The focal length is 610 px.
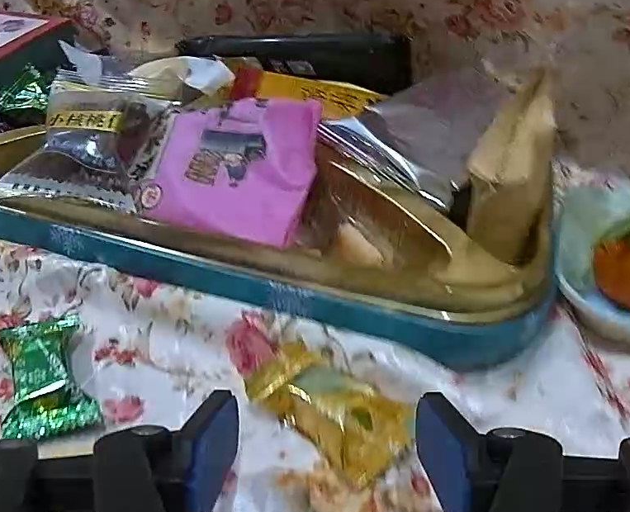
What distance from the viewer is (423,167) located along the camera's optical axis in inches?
9.80

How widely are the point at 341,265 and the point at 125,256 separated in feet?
0.28

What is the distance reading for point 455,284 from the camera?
20.7cm

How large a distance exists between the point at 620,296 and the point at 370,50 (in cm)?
18.3

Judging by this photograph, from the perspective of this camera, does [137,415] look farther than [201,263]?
No

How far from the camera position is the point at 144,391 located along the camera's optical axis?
0.648 ft

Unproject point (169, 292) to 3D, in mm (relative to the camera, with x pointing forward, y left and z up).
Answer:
(224, 54, -14)

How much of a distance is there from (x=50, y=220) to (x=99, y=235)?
2.7 cm

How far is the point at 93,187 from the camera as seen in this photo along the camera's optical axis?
0.24 meters

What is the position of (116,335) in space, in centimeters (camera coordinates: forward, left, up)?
(21.7, 7.3, -2.9)

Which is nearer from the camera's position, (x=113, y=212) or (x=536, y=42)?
(x=113, y=212)

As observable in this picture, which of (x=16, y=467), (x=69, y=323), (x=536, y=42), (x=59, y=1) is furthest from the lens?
(x=59, y=1)

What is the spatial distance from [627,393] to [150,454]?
17.5 centimetres

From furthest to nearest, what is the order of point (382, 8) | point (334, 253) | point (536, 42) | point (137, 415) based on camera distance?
point (382, 8) → point (536, 42) → point (334, 253) → point (137, 415)

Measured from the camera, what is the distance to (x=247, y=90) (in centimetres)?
29.4

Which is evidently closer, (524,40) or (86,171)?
(86,171)

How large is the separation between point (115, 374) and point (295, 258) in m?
0.07

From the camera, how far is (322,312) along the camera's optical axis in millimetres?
210

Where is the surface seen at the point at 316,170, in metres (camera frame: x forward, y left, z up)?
(0.244, -0.001, 0.034)

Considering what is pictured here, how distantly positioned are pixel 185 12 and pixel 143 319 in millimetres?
258

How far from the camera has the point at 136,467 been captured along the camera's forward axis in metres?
0.08

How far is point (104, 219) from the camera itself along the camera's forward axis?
0.23 meters

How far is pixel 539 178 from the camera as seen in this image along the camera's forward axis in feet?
0.77
